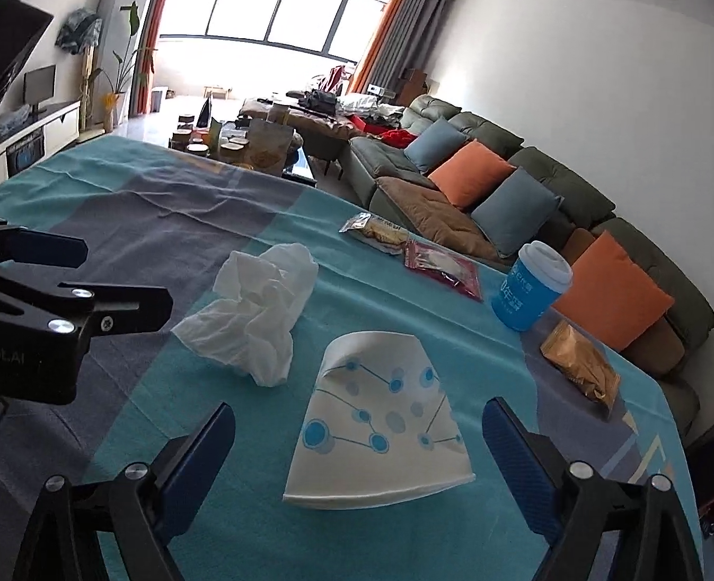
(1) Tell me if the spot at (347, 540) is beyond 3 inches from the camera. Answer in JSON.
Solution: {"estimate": true}
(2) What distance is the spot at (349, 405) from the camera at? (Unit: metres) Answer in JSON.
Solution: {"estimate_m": 0.129}
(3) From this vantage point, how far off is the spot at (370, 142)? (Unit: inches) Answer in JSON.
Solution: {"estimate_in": 80.9}
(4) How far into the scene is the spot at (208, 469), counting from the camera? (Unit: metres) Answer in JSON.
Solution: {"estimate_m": 0.077}
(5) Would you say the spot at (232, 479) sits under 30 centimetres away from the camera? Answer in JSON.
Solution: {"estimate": true}
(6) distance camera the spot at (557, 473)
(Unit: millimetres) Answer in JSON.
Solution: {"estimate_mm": 59}
